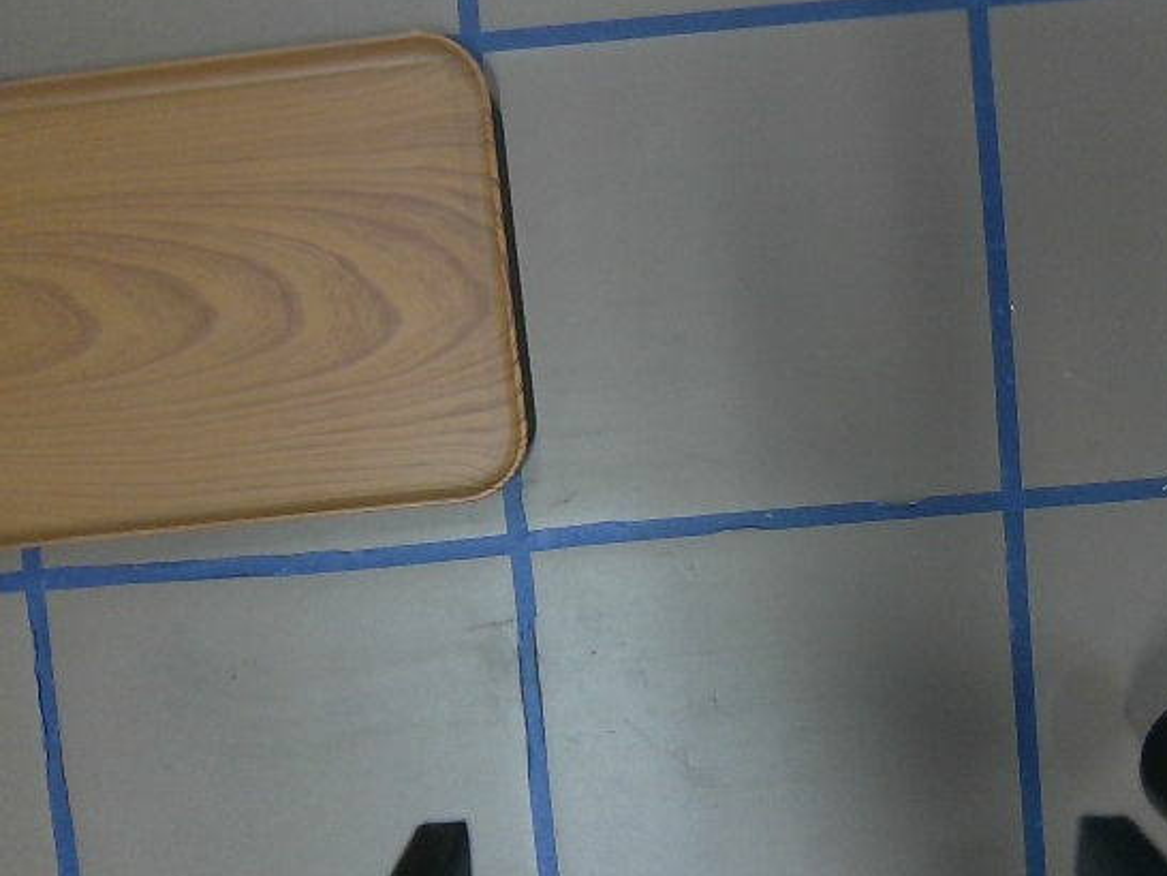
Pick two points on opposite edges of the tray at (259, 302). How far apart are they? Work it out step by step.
Actual span ≈ 22.1 cm
Edge pixels: (220, 58), (267, 515)
Span in the image = √((267 − 220)² + (515 − 58)²) = 459 px
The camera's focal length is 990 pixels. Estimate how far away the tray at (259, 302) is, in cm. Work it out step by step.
Distance from the camera = focal length × actual span ÷ span in the image = 990 × 22.1 ÷ 459 = 47.7 cm
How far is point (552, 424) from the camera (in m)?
0.483
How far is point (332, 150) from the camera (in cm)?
47.6
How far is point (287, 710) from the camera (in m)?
0.493
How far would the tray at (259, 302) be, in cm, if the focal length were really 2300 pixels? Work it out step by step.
Distance from the camera = focal length × actual span ÷ span in the image = 2300 × 22.1 ÷ 459 = 110.7 cm
